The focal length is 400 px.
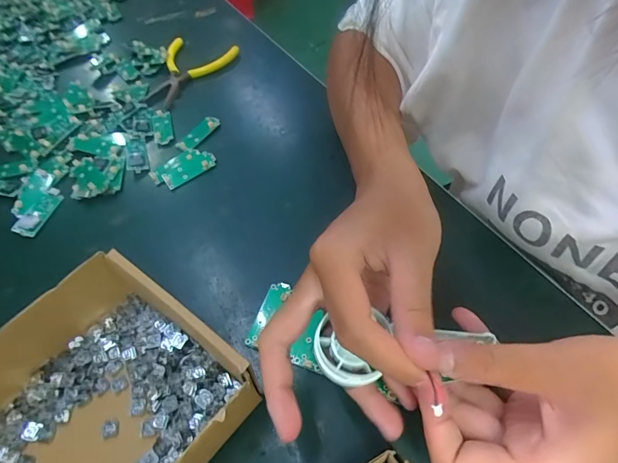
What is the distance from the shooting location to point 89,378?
266 millimetres

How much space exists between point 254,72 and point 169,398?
0.361m

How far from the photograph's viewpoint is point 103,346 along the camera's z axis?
276 millimetres

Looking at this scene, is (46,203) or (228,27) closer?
(46,203)

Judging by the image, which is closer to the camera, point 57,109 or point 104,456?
point 104,456

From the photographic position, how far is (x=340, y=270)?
0.184 metres

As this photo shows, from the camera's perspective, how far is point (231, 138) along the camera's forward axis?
41.0 centimetres

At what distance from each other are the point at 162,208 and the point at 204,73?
19.4 centimetres

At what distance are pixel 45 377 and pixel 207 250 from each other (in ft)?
0.457

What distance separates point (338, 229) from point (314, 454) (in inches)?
5.54

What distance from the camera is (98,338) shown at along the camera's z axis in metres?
0.280

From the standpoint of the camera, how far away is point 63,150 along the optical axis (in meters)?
0.400

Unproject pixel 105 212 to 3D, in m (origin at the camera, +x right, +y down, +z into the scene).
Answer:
(-0.184, -0.017, 0.358)

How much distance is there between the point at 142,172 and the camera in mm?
378

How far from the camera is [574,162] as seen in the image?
0.219 meters

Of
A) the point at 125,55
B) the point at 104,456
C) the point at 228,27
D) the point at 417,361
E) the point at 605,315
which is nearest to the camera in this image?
the point at 417,361

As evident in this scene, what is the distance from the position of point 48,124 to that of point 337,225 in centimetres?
38.0

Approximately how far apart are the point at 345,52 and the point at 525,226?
21.7 cm

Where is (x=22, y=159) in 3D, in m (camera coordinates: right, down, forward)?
(-0.292, -0.073, 0.403)

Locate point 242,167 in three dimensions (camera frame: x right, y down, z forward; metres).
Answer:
(-0.065, -0.063, 0.388)

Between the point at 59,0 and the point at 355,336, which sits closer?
the point at 355,336

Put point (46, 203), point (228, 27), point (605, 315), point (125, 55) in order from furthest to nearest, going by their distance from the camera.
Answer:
point (228, 27) > point (125, 55) > point (46, 203) > point (605, 315)

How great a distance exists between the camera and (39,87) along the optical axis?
45.4 centimetres
